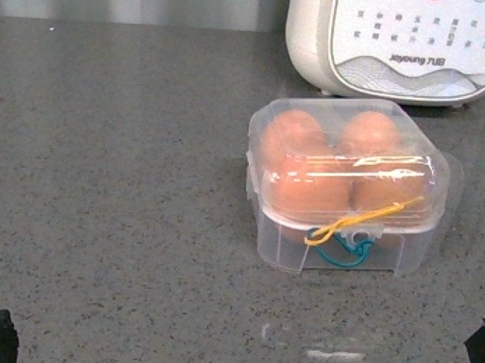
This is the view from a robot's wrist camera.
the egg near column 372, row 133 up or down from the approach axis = down
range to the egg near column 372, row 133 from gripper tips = 25.3 cm
